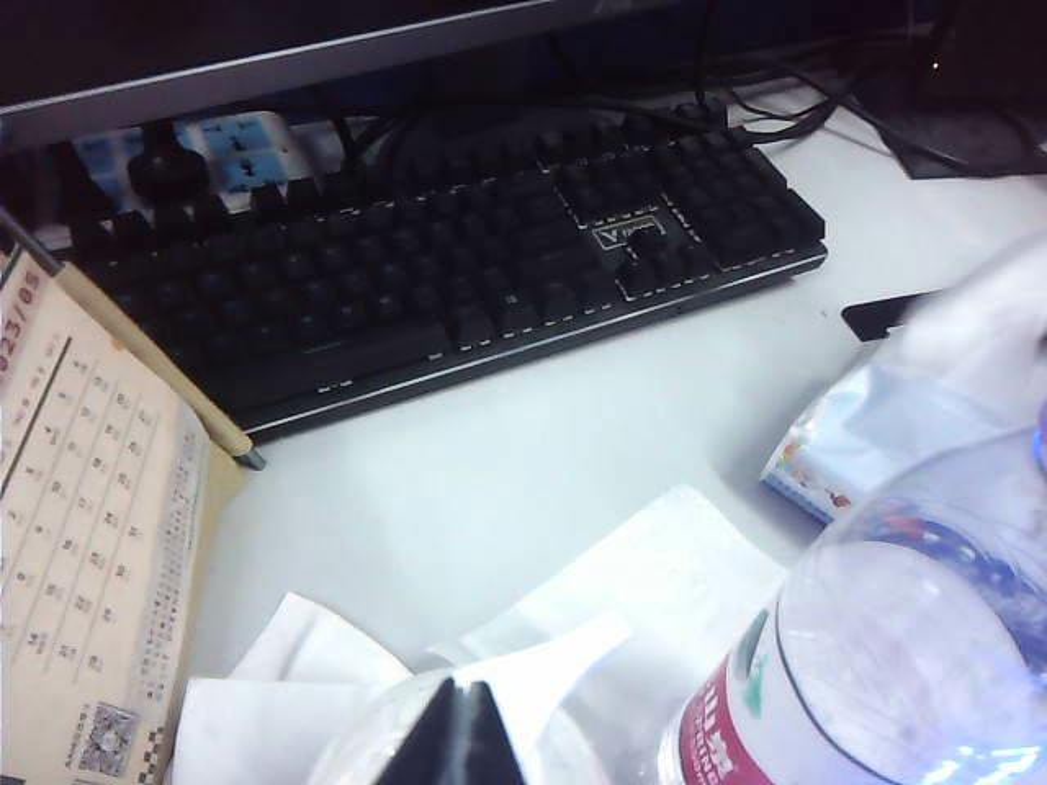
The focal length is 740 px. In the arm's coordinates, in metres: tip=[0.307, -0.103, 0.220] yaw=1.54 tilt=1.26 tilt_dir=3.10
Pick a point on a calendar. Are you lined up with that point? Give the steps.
Calendar: at (98, 524)
Where the gripper would land if lowered vertically: below the picture
Offset right in the picture ≈ -0.125 m
Offset up in the picture ≈ 0.093 m
Picture right, in the arm's axes = (cos(yaw), sin(yaw)) = (cos(1.54), sin(1.54)) = (0.031, 1.000)
Picture up, in the arm's axes = (-sin(yaw), cos(yaw)) = (-1.000, 0.031)
Move = offset right × picture right + offset up × picture up = -0.125 × (0.031, 1.000) + 0.093 × (-1.000, 0.031) = (-0.097, -0.122) m
Target = tip + move = (0.307, -0.103) + (-0.097, -0.122) = (0.210, -0.225) m
Length of the move = √((-0.097)² + (-0.122)²) = 0.156 m
Lined up (within 0.02 m)? 0.156 ≥ 0.02, so no
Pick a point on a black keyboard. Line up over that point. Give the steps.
Black keyboard: at (460, 278)
Where the gripper would land if lowered vertically: below the picture
Offset right in the picture ≈ -0.026 m
Offset up in the picture ≈ 0.263 m
Picture right, in the arm's axes = (cos(yaw), sin(yaw)) = (cos(1.54), sin(1.54)) = (0.031, 1.000)
Picture up, in the arm's axes = (-sin(yaw), cos(yaw)) = (-1.000, 0.031)
Move = offset right × picture right + offset up × picture up = -0.026 × (0.031, 1.000) + 0.263 × (-1.000, 0.031) = (-0.264, -0.018) m
Target = tip + move = (0.307, -0.103) + (-0.264, -0.018) = (0.043, -0.121) m
Length of the move = √((-0.264)² + (-0.018)²) = 0.265 m
Lined up before moving (within 0.02 m)? 0.265 ≥ 0.02, so no
